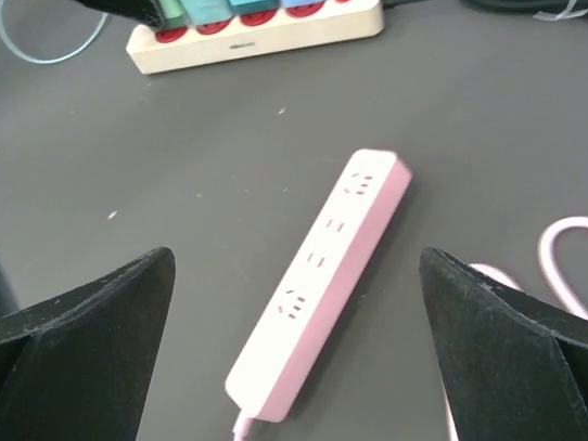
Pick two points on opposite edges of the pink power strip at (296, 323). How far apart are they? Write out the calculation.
Actual span ~ 22.3 cm
Edge pixels: (233, 437), (393, 153)
Span in pixels = sqrt((393 - 233)**2 + (437 - 153)**2) = 326 px
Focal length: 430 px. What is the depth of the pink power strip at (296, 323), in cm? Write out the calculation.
Distance = focal length * actual span / span in pixels = 430 * 22.3 / 326 = 29.4 cm
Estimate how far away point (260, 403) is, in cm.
26.7
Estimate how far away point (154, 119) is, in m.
0.422
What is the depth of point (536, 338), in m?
0.078
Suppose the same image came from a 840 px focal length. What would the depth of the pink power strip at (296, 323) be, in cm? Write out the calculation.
Distance = focal length * actual span / span in pixels = 840 * 22.3 / 326 = 57.5 cm
